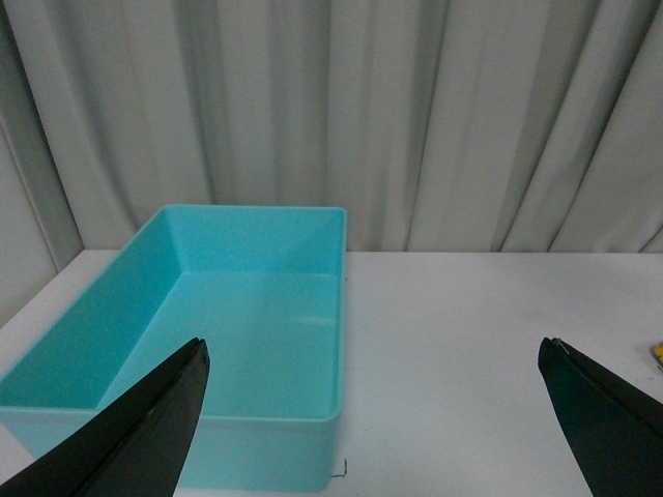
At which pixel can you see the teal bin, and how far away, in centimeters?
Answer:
<248, 210>, 53.1 centimetres
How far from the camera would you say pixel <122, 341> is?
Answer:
Somewhere near 43.0 centimetres.
